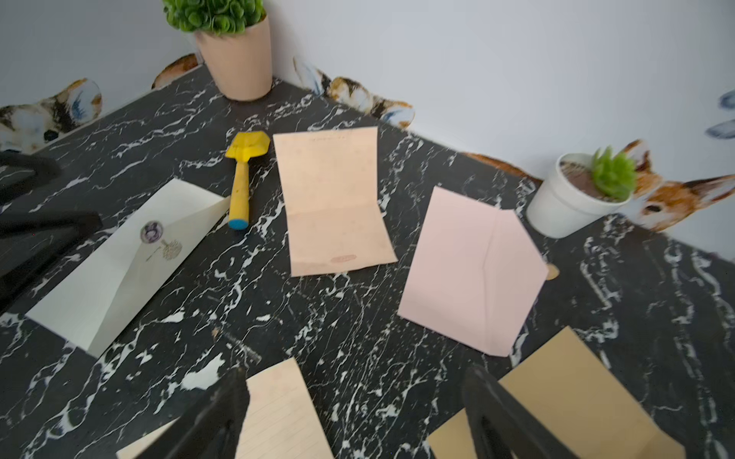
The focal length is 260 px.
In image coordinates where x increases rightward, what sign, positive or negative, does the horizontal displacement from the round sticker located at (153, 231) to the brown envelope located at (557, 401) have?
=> positive
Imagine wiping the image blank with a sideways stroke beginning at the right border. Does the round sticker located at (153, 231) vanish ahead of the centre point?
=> no
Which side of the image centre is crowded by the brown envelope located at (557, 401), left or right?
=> right
